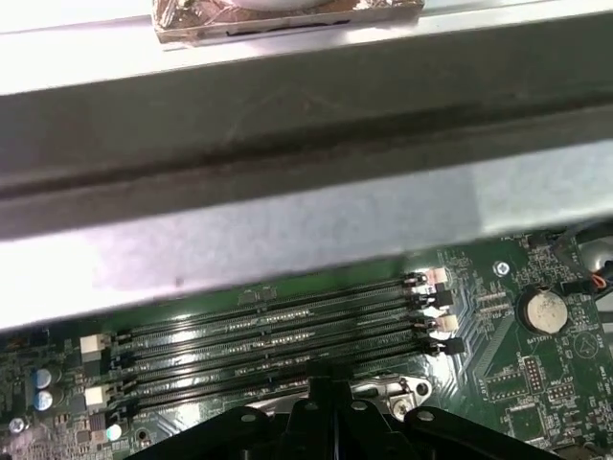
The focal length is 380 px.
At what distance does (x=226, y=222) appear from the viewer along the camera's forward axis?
31 mm

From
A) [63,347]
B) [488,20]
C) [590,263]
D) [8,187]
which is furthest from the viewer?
[488,20]

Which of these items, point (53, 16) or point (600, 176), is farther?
point (53, 16)

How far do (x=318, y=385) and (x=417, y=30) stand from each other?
8.49 inches

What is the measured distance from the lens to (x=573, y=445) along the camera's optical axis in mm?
176

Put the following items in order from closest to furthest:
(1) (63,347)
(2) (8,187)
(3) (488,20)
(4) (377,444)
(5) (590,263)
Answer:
(2) (8,187) < (4) (377,444) < (1) (63,347) < (5) (590,263) < (3) (488,20)

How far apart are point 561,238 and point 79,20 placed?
11.47 inches

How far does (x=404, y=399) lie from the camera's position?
17.1 centimetres

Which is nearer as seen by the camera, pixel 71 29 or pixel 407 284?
pixel 407 284

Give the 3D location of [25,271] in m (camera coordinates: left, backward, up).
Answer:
(0.022, -0.030, -0.003)

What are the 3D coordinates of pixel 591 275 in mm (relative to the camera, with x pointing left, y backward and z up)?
(-129, -170, -18)

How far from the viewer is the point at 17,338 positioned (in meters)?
0.169

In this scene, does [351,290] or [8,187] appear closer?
[8,187]

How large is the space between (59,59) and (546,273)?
285mm

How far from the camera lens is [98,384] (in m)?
0.153

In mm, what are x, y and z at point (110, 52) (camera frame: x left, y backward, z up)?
(111, -213, 104)

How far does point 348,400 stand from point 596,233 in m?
0.182

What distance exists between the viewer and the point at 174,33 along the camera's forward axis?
0.214 meters

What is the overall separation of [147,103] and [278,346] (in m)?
0.156

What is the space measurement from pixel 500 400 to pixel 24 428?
0.708ft

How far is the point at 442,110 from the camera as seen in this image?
0.109 ft

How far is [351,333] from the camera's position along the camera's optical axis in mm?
177

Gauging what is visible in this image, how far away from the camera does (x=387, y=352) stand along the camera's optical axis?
6.94 inches
